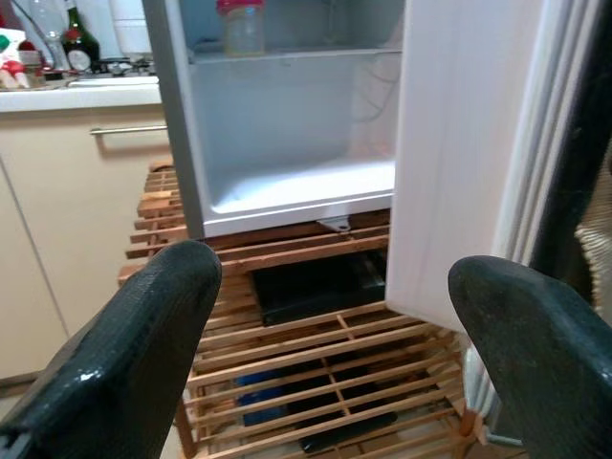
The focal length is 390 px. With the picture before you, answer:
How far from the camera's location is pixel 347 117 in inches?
27.45

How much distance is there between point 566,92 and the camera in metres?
0.185

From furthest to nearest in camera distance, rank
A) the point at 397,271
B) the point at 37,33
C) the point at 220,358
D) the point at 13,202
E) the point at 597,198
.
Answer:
the point at 37,33, the point at 13,202, the point at 220,358, the point at 397,271, the point at 597,198

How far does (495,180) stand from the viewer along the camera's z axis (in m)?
0.224

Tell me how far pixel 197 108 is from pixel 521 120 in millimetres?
349

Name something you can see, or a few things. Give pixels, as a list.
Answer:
- fridge [287,123]

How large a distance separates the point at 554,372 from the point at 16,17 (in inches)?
53.69

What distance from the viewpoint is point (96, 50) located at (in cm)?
108.3

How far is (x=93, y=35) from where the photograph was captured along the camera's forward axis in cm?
107.9

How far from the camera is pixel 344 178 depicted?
0.624 meters

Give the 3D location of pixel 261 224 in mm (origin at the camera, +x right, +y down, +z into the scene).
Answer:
(-64, -7, 520)

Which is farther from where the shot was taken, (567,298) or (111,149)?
(111,149)

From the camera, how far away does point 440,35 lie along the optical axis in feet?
0.712

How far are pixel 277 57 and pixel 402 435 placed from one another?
2.778 ft

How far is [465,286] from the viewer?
95mm

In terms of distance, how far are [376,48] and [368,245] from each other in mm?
358

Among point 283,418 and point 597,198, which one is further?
point 283,418

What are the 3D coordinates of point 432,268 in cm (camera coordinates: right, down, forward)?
(8.5, 2.7, 26.9)
